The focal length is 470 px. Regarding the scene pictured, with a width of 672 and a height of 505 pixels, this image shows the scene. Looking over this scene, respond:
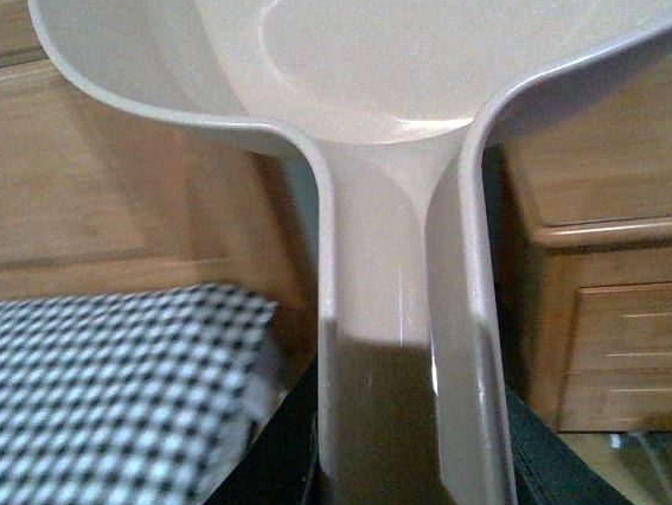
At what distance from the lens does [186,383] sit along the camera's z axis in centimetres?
43.6

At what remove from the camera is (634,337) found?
0.55m

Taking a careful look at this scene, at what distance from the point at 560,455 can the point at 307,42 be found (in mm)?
166

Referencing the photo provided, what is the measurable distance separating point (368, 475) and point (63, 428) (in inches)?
17.14

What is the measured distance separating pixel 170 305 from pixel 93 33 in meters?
0.42

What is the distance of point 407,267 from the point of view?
3.92 inches

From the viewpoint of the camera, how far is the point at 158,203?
50.6cm

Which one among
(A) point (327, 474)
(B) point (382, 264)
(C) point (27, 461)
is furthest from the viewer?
(C) point (27, 461)

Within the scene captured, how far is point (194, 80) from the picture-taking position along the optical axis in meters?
0.19

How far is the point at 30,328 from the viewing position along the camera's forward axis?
56.4 cm

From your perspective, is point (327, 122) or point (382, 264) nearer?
point (382, 264)

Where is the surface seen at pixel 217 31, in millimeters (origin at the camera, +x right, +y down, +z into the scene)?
(-48, -91, 196)

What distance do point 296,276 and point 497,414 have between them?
471 mm

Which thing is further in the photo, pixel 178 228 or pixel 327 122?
pixel 178 228

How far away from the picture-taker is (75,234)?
20.86 inches

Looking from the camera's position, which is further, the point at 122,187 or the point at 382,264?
the point at 122,187

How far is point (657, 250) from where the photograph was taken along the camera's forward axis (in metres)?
0.46

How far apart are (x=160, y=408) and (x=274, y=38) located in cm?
34.2

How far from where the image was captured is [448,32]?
16.5 centimetres

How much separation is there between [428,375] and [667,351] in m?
0.62

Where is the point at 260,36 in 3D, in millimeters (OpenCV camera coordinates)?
(-30, -87, 191)

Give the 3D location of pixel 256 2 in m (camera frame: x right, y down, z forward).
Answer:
(-0.032, -0.100, 0.192)

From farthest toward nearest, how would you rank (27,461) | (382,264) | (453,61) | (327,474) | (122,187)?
(122,187) > (27,461) > (453,61) > (382,264) > (327,474)
